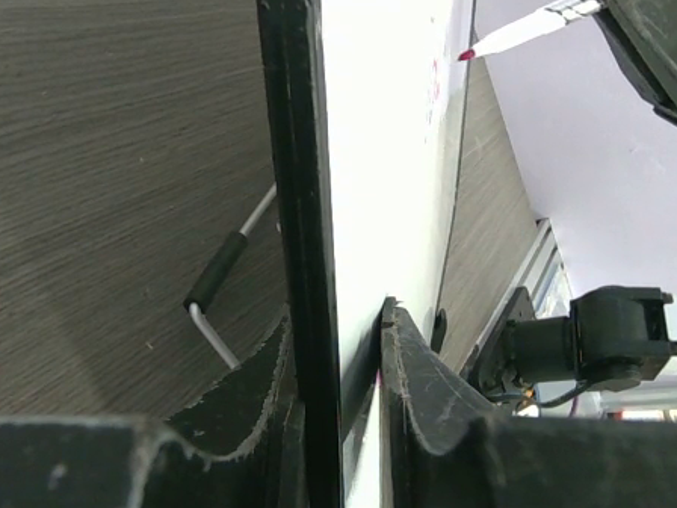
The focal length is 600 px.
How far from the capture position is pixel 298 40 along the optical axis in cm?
8.0

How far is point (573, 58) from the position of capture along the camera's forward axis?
74.3 cm

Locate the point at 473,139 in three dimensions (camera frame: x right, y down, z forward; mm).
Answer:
(153, -129, 666)

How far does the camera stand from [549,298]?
77.9cm

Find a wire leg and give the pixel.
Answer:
(216, 269)

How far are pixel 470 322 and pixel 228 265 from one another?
31.3 centimetres

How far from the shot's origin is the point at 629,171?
0.766 m

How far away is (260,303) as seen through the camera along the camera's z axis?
0.324 metres

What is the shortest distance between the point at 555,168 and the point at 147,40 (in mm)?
647

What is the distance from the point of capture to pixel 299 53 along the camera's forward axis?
8.1cm

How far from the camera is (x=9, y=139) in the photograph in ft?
0.747

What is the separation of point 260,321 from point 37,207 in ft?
0.422

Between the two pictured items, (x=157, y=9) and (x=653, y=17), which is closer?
(x=653, y=17)

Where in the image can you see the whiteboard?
[390, 61]

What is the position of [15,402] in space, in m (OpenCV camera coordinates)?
(-0.115, 0.053, 0.213)

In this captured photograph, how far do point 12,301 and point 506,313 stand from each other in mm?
502

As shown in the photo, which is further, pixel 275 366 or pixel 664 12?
pixel 664 12

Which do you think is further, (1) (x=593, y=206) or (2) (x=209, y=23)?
(1) (x=593, y=206)

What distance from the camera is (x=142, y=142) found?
28.0 centimetres
